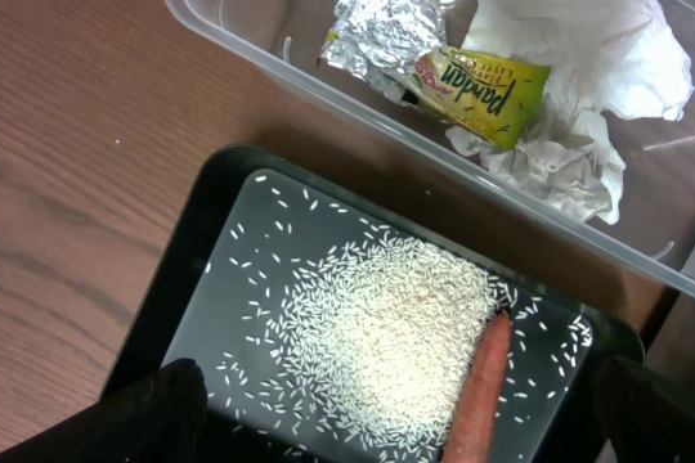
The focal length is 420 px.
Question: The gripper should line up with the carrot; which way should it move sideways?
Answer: right

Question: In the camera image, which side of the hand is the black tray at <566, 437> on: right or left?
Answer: right

